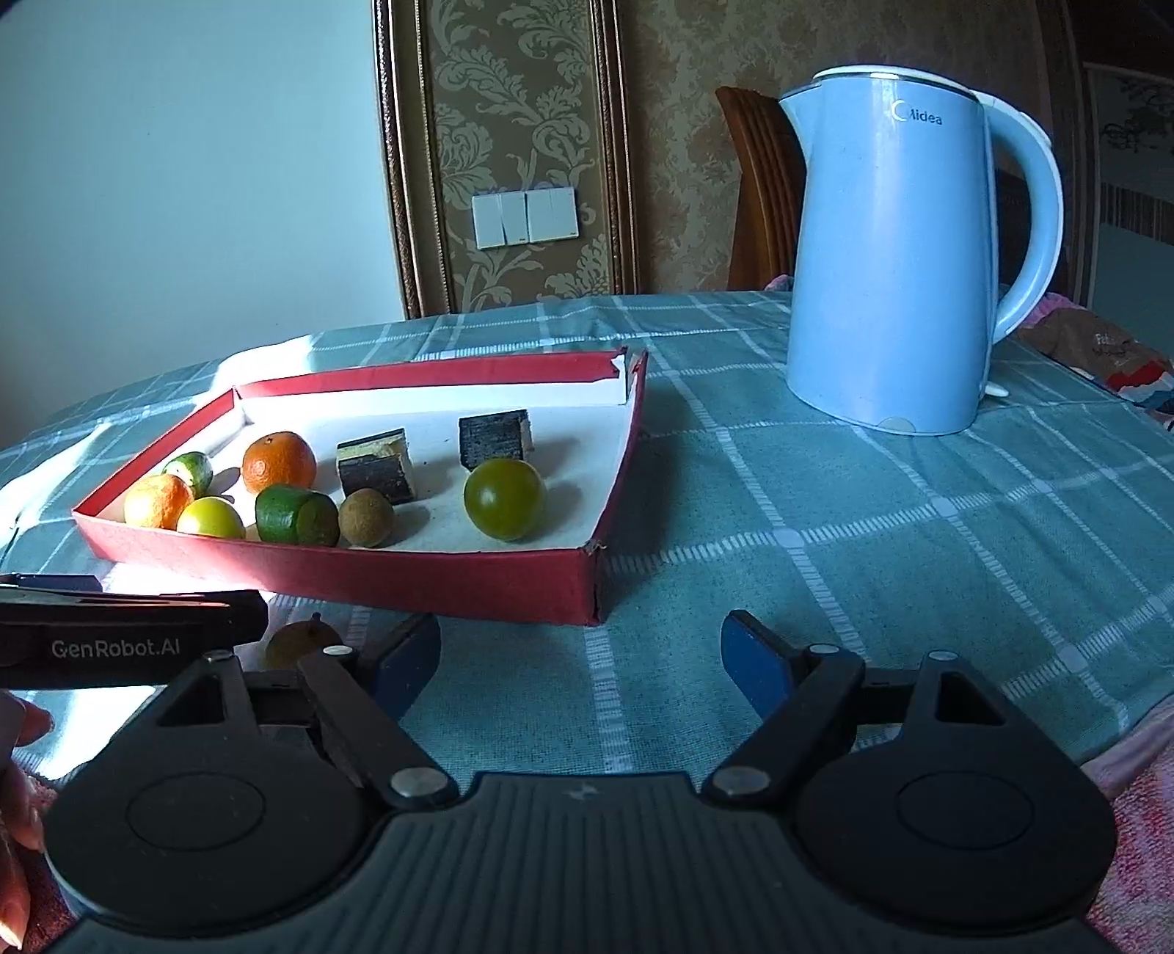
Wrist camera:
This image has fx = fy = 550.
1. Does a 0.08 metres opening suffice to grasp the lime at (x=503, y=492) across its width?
yes
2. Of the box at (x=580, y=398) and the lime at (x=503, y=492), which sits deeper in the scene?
box
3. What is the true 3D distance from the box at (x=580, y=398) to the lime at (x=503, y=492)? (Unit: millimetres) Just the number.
136
